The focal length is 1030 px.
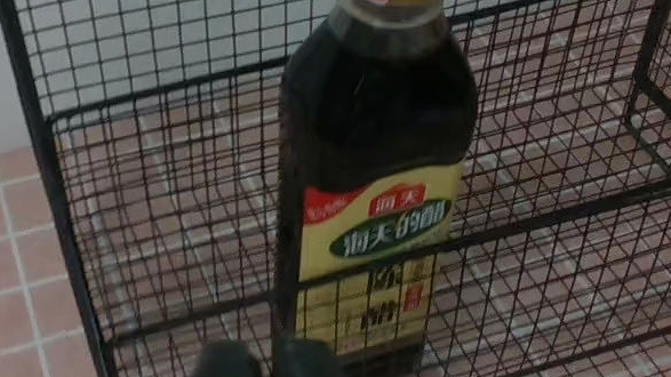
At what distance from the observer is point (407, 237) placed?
39.3cm

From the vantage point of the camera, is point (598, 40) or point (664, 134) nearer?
point (664, 134)

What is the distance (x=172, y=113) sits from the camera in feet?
2.118

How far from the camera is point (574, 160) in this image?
63.6 cm

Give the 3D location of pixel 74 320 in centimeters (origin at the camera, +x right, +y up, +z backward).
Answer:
(-13.9, -7.1, -54.2)

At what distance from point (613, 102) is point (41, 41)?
35.7 centimetres

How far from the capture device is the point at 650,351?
54.6 cm

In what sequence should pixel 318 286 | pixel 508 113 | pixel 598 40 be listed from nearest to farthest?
pixel 318 286, pixel 508 113, pixel 598 40

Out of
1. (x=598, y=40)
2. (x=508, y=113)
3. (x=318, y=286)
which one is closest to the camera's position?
(x=318, y=286)

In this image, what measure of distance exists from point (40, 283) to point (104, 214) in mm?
58

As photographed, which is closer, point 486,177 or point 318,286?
point 318,286

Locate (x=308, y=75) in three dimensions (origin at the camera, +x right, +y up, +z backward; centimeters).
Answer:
(-0.9, 3.8, -34.7)

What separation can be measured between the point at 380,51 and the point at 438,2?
0.077 ft

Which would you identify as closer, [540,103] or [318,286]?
[318,286]

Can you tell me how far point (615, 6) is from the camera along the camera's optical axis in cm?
73.4

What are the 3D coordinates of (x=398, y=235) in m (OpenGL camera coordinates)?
(0.023, -0.018, -0.389)

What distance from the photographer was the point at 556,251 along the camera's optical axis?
0.588 metres

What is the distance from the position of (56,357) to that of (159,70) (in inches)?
7.12

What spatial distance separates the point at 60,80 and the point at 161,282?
0.448ft

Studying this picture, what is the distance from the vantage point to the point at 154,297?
0.551 m

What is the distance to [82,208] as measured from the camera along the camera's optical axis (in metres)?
0.594

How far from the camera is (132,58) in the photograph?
59.6 centimetres

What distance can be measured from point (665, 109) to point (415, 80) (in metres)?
0.347
